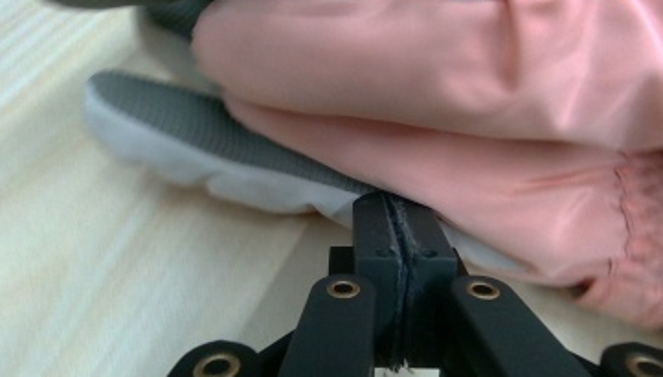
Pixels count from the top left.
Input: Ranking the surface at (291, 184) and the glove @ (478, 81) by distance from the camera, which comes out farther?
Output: the surface at (291, 184)
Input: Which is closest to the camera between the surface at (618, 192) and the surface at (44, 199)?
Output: the surface at (618, 192)
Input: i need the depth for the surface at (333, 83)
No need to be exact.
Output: approximately 78 millimetres
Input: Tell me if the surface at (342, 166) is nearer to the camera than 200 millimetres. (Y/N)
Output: Y
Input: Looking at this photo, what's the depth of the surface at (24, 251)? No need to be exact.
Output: approximately 118 millimetres
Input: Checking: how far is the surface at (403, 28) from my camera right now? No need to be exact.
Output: approximately 73 millimetres
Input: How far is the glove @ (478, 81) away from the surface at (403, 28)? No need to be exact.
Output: approximately 17 millimetres
